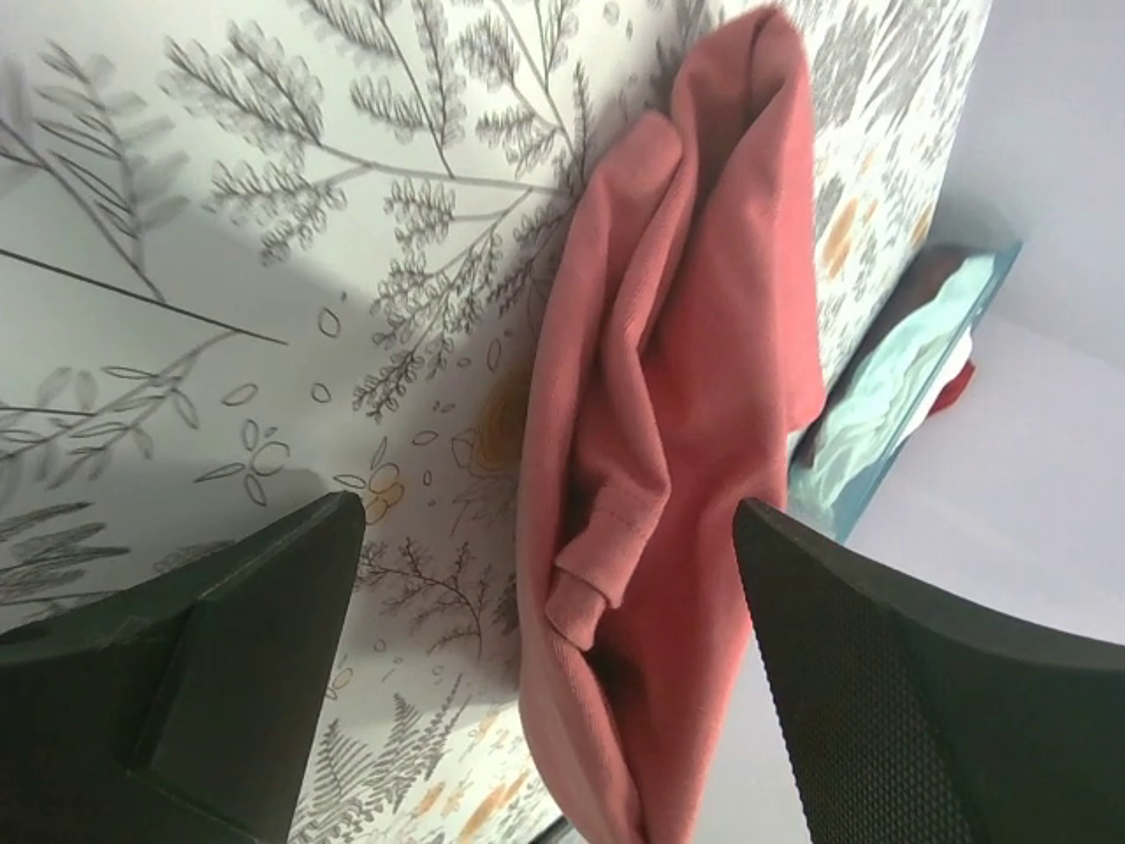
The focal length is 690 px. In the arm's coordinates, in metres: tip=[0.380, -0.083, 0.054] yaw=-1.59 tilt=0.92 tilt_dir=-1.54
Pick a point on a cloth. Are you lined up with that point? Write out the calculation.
Cloth: at (677, 368)
Where the gripper would land if lowered straight down: (410, 427)
Offset right in the picture ≈ 0.060 m
Offset up in the picture ≈ -0.003 m
Picture right, in the arm's axes = (cos(yaw), sin(yaw)) = (cos(-1.59), sin(-1.59)) = (-0.019, -1.000)
Picture up, in the arm's axes = (-sin(yaw), cos(yaw)) = (1.000, -0.019)
Move = offset right × picture right + offset up × picture up = 0.060 × (-0.019, -1.000) + (-0.003) × (1.000, -0.019) = (-0.004, -0.060) m
Target = tip + move = (0.380, -0.083) + (-0.004, -0.060) = (0.376, -0.143) m
Distance to move = √((-0.004)² + (-0.060)²) = 0.060 m
Lined up (within 0.02 m)? 0.060 ≥ 0.02, so no
